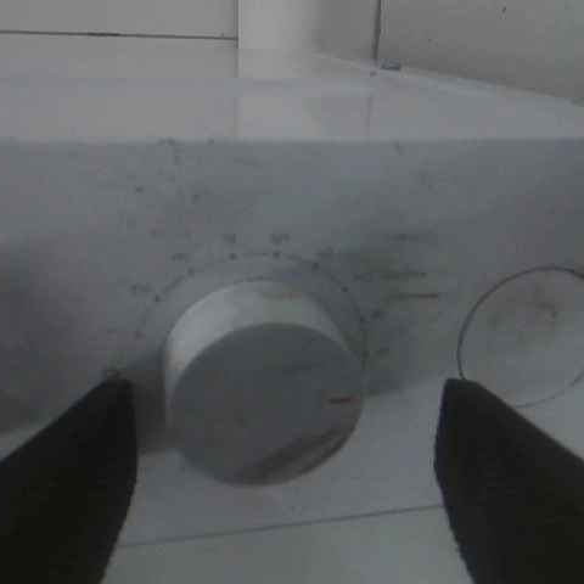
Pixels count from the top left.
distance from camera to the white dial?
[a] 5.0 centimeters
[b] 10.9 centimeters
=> b
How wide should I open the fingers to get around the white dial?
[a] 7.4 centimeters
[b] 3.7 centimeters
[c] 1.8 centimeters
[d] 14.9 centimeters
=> b
